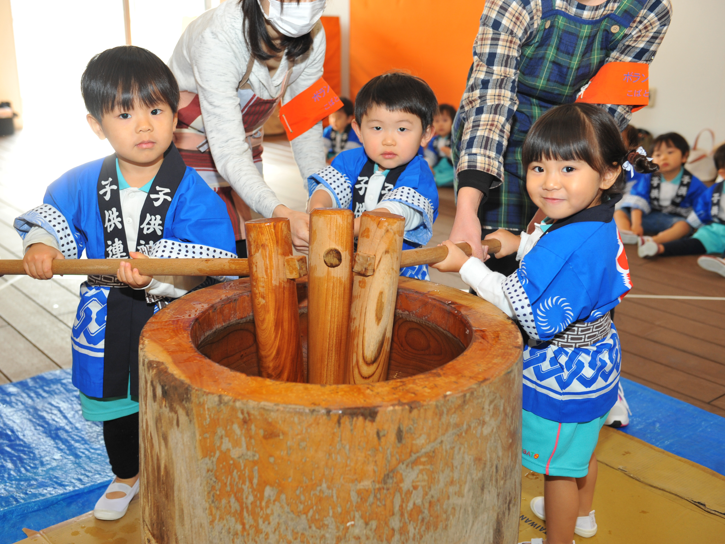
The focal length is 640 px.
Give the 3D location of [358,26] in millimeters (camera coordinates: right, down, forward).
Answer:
(-50, -3082, 8102)

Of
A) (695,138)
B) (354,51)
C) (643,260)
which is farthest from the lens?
(354,51)

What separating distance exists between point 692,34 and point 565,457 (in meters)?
4.96

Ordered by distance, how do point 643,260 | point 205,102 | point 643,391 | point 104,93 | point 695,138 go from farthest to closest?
point 695,138
point 643,260
point 643,391
point 205,102
point 104,93

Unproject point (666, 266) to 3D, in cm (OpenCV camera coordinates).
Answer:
(181, -3, 387)

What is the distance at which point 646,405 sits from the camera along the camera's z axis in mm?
2115

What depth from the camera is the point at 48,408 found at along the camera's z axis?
6.60 ft

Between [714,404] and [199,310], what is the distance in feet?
6.17

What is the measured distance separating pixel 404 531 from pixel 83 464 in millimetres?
1294

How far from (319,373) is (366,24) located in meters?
7.57

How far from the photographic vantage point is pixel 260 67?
62.5 inches

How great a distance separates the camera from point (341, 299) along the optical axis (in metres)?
1.03

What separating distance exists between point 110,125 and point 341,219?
0.62 m

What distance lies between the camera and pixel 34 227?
4.49 feet

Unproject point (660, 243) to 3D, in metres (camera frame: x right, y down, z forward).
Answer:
(1.89, -0.18, 4.12)

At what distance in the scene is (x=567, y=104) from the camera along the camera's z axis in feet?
4.05

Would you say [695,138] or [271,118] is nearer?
[695,138]

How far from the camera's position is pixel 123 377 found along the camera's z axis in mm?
1391

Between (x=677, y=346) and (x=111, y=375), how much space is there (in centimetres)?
223

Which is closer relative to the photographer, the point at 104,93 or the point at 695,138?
the point at 104,93

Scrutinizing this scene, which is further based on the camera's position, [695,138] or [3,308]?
[695,138]

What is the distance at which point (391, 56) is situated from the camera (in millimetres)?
7588

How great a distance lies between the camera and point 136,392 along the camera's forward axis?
1413mm
